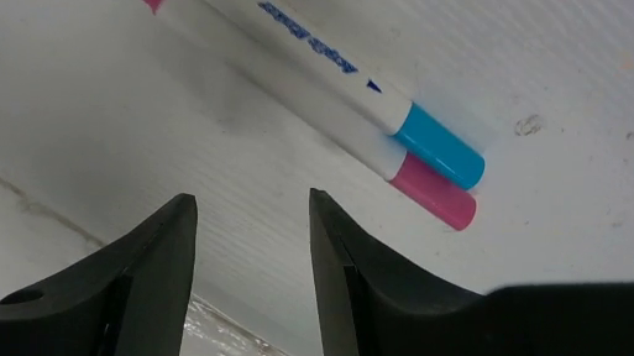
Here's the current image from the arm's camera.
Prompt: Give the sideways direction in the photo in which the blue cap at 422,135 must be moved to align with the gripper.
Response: Left

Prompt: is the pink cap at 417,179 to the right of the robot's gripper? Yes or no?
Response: Yes

